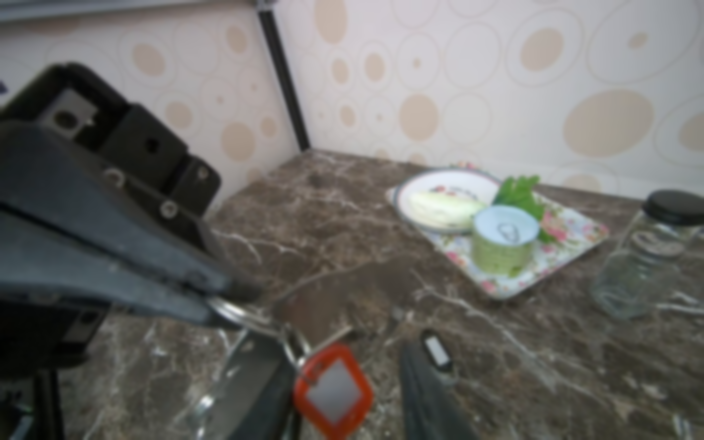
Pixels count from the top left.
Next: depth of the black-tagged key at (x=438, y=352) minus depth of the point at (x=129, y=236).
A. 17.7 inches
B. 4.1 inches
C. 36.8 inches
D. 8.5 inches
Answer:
D. 8.5 inches
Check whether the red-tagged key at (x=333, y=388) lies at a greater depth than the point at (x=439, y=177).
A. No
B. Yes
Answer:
A. No
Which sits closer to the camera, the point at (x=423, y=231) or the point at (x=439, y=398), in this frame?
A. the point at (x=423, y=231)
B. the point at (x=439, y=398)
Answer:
B. the point at (x=439, y=398)
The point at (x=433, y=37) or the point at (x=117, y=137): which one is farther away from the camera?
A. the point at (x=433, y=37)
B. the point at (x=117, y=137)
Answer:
A. the point at (x=433, y=37)
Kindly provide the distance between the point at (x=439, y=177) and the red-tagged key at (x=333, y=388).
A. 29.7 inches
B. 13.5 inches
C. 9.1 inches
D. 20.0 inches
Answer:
D. 20.0 inches
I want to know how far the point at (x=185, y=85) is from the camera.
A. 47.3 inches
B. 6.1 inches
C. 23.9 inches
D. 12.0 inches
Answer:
C. 23.9 inches
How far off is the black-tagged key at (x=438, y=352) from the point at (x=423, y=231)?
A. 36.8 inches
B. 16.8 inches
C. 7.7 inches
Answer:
C. 7.7 inches
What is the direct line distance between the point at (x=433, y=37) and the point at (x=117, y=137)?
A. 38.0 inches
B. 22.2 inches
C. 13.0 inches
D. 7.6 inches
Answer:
B. 22.2 inches
